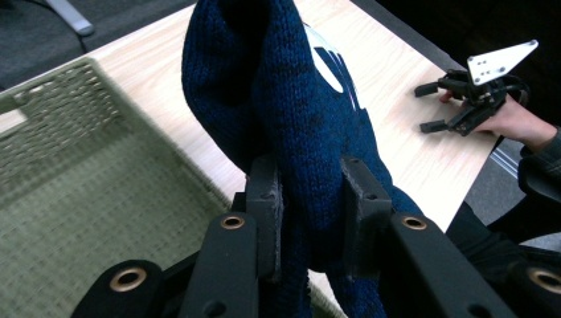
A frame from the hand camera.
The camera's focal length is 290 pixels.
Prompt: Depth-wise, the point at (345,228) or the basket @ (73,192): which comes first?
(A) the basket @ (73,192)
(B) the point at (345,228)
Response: (B)

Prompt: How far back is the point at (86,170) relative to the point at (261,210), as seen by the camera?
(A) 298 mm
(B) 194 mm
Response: (A)

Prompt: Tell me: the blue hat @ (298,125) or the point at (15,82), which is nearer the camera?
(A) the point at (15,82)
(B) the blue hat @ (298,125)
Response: (B)

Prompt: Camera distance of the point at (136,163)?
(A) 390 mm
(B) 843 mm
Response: (A)

